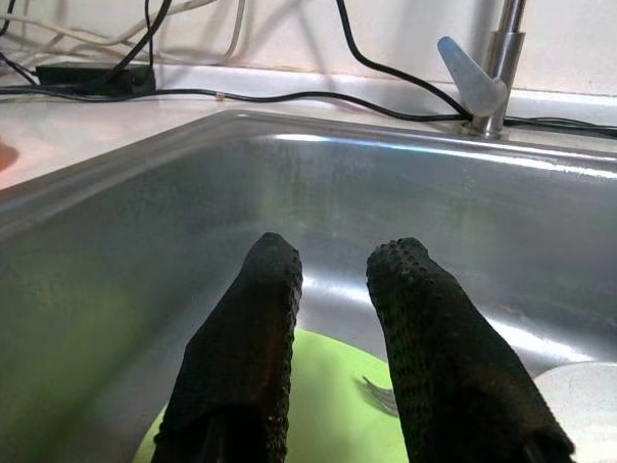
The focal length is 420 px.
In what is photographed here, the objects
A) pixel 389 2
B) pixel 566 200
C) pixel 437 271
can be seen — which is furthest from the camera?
pixel 389 2

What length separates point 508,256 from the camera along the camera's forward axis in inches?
13.70

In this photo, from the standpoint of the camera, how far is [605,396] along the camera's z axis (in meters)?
0.274

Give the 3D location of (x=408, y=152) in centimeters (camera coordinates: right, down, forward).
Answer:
(8.6, -6.8, 35.0)

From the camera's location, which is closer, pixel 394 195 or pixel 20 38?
pixel 394 195

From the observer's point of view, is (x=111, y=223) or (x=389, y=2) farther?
(x=389, y=2)

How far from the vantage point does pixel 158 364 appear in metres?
0.314

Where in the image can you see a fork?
(380, 395)

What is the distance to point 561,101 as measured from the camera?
1.234 ft

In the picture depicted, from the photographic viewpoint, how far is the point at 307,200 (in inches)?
15.23

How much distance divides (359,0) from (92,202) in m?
0.322

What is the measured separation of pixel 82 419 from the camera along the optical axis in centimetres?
26.5

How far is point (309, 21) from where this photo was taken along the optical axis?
0.439 m

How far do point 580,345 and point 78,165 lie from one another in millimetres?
415

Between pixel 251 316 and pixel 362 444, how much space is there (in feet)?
0.784

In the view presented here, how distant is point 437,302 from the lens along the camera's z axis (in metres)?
0.072

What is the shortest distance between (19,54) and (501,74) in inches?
24.74

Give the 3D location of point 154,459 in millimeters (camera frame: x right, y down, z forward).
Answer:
(-21, 31, 57)
